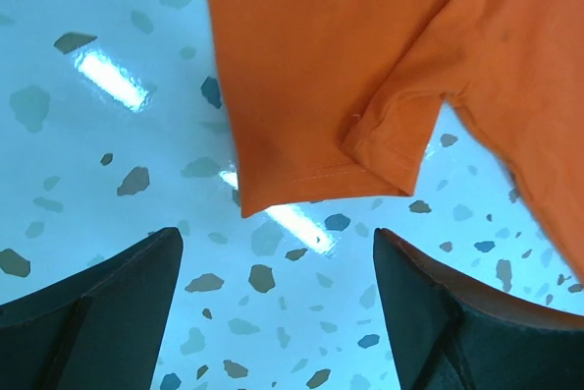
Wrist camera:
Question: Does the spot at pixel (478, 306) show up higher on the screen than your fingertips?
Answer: no

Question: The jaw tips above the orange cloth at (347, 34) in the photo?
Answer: no

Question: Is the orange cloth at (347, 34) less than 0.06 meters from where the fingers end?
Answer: no

